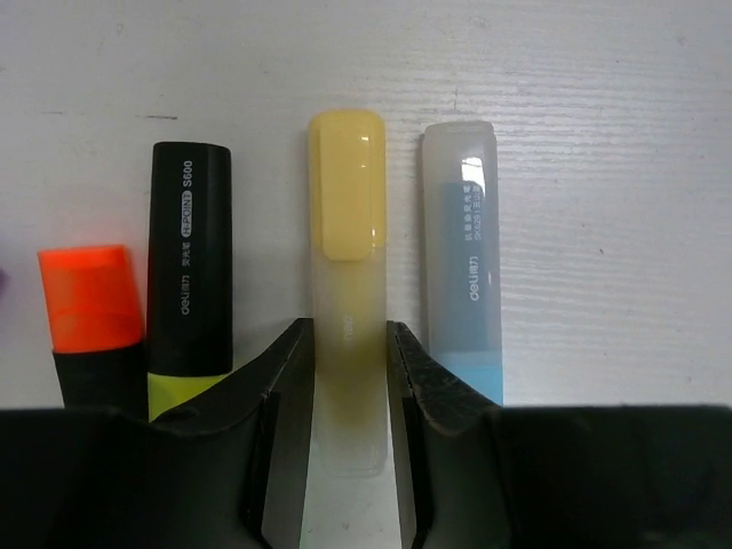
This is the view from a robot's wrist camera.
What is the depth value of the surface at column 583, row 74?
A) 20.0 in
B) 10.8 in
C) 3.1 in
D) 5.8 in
D)
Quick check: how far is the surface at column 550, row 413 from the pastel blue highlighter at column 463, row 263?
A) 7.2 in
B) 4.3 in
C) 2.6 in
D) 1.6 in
B)
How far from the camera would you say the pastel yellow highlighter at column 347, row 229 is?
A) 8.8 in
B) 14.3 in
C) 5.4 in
C)
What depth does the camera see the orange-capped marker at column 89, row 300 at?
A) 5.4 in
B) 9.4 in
A)
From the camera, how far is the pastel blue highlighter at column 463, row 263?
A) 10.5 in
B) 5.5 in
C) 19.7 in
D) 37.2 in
B)
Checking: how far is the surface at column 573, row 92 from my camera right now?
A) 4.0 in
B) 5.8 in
B)
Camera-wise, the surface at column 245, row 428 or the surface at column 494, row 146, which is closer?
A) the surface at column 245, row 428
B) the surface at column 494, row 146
A)
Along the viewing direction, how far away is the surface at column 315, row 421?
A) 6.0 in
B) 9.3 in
A)
